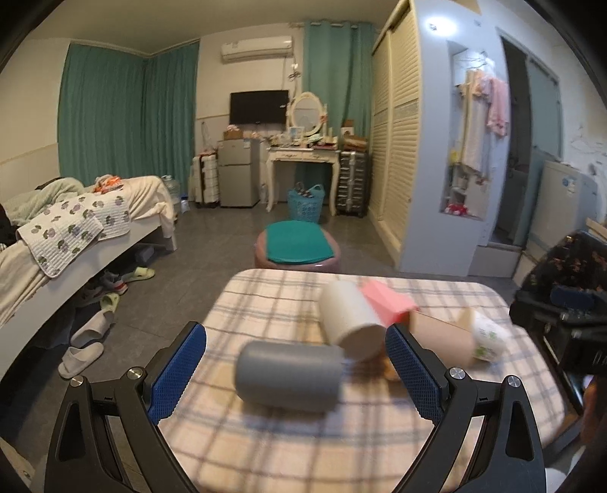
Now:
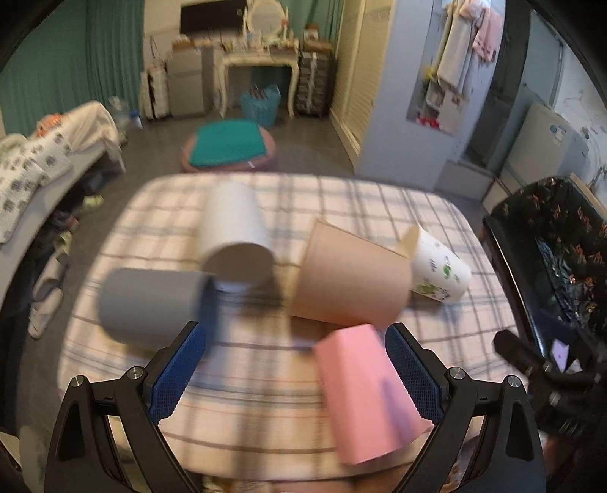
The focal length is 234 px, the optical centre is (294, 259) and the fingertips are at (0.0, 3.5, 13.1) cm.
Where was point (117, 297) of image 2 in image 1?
[259, 366]
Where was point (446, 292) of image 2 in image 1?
[493, 352]
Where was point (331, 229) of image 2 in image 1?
[421, 315]
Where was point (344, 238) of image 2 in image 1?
[430, 320]
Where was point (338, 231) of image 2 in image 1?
[426, 316]
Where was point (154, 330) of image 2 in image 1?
[307, 392]
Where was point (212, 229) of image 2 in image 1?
[344, 315]
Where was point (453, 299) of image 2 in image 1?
[498, 358]
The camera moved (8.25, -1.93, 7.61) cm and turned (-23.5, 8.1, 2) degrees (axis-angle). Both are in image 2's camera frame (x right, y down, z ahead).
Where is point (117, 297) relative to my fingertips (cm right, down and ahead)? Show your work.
Match in image 1: (259, 366)
Lens distortion: too large to triangulate
Estimated depth ≈ 13.8 cm
Right of the camera ≈ -13.4 cm
Down from the camera ≈ 2.8 cm
From the fingertips = (right, down, depth) - fingertips = (-13.4, 2.8, 13.8) - (0.0, 3.5, 13.1) = (-13.4, -0.7, 0.7) cm
Between the fingers? no
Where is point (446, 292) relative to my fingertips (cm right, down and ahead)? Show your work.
Match in image 1: (493, 352)
Lens distortion: too large to triangulate
Estimated depth ≈ 20.4 cm
Right of the camera ≈ 15.7 cm
Down from the camera ≈ 3.4 cm
From the fingertips = (right, down, depth) - fingertips = (15.7, 3.4, 20.4) - (0.0, 3.5, 13.1) = (15.7, -0.1, 7.3) cm
Between the fingers? no
